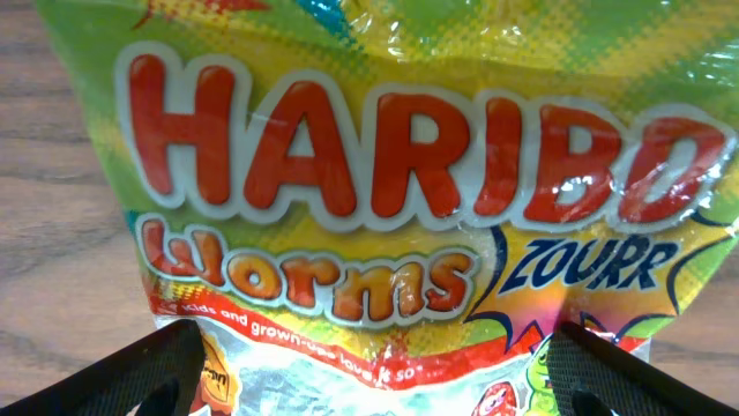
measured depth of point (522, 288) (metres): 0.078
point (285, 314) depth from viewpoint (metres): 0.080
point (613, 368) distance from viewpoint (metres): 0.070
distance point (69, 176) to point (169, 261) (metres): 0.038
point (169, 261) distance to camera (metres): 0.077
